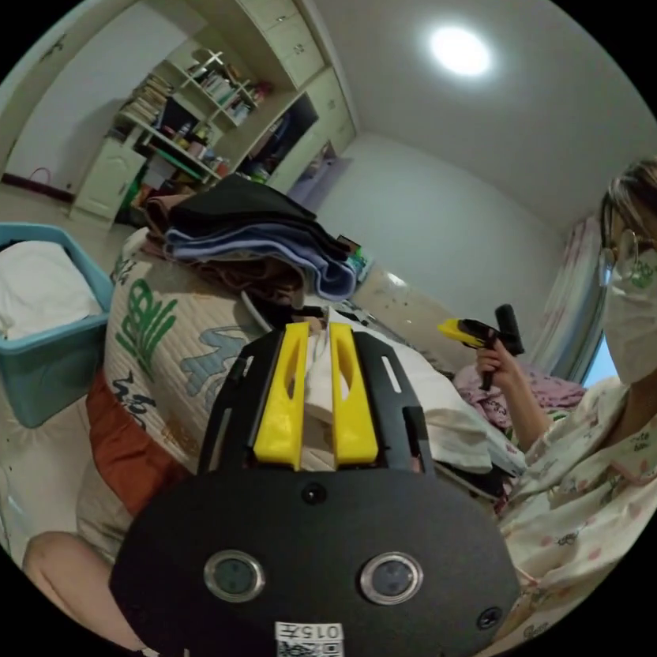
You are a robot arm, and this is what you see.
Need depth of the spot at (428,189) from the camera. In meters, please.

3.77

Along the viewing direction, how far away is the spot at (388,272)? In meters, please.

4.03

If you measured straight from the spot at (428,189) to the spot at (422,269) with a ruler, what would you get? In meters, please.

1.77

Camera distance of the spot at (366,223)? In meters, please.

4.16

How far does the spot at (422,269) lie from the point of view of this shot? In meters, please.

3.93

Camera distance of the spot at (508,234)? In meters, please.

3.39

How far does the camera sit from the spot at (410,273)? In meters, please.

3.99

